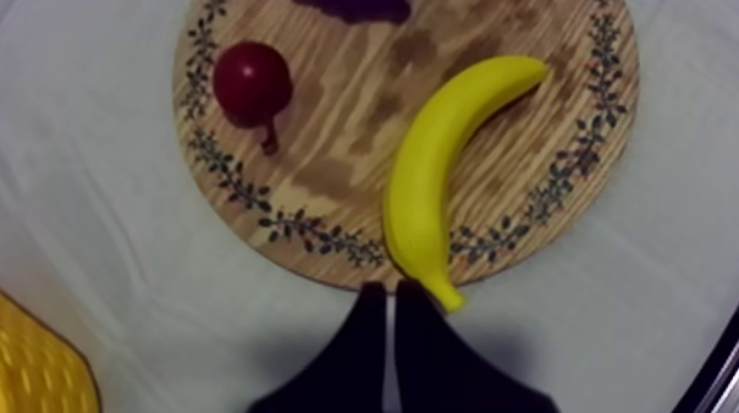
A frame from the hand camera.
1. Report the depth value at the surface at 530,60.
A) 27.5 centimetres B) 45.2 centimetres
A)
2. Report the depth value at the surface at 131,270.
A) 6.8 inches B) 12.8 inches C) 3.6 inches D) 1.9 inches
B)
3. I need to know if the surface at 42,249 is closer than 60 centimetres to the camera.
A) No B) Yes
B)
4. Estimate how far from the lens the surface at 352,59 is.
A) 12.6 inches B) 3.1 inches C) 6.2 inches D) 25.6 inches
A)
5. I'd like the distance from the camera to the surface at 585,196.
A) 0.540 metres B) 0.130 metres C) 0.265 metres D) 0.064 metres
C)
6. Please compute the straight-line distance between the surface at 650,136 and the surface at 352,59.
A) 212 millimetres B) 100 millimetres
A)
